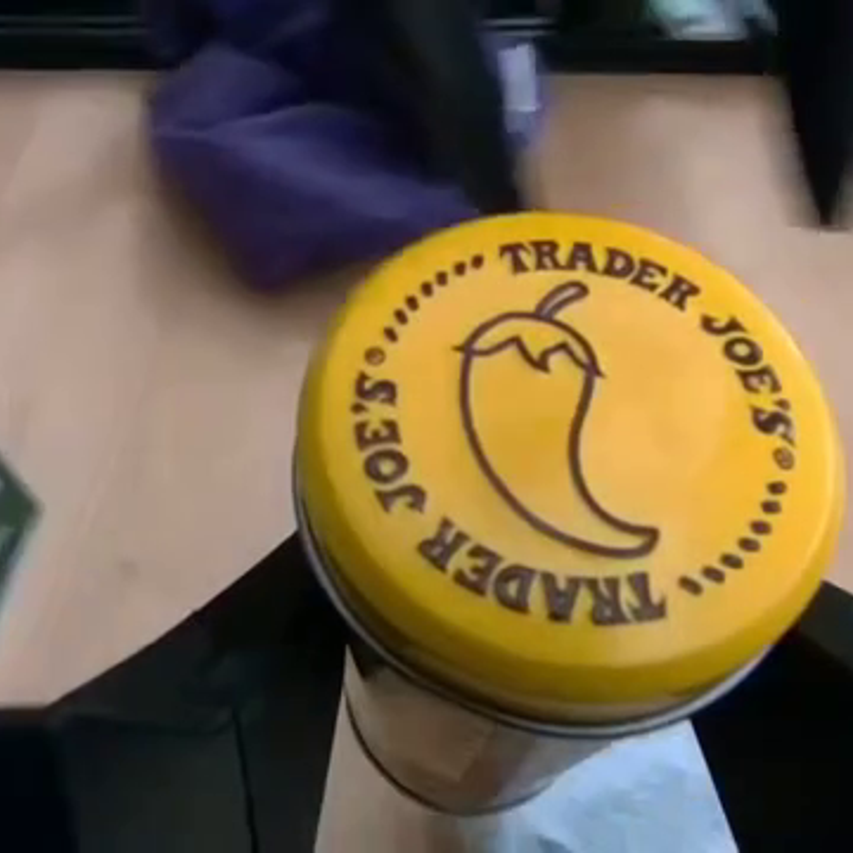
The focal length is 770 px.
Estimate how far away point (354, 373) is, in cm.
6.8
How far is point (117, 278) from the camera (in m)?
0.34
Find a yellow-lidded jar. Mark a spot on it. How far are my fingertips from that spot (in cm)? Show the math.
Where the fingertips would meet: pixel (496, 549), depth ~ 10.9 cm
Yellow-lidded jar: pixel (565, 463), depth ~ 6.4 cm
Ahead = object depth - fingertip depth = 6.4 - 10.9 = -4.5 cm
Right of the fingertips ~ 0.1 cm
Down from the fingertips ~ -1.5 cm
Straight-line distance = sqrt(ahead**2 + right**2 + down**2) = sqrt((-4.5)**2 + 0.1**2 + (-1.5)**2) = 4.7 cm
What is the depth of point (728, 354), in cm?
7.0
